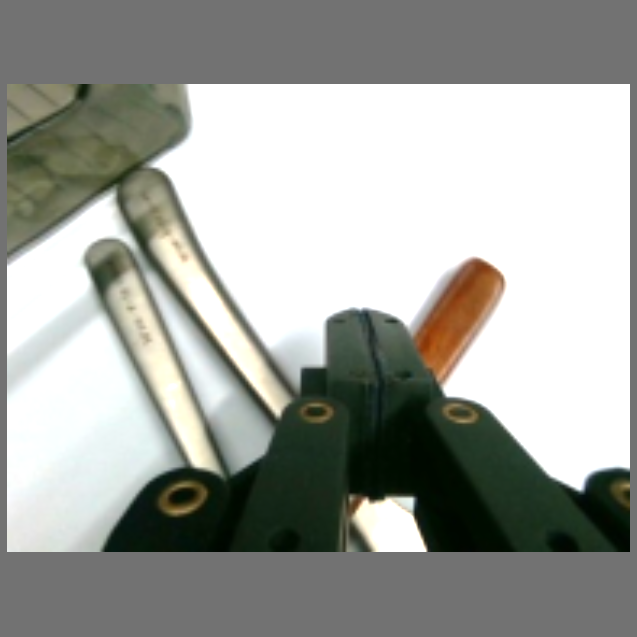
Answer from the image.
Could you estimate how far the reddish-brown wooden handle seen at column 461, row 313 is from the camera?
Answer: Around 0.129 m.
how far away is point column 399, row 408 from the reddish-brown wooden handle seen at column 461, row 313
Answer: Around 0.063 m.
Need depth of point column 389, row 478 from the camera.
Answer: Around 0.079 m.
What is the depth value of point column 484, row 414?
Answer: Around 0.070 m.
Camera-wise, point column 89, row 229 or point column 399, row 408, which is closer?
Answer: Point column 399, row 408.
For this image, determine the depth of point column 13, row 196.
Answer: Around 0.110 m.
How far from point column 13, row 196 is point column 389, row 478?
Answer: Around 0.116 m.
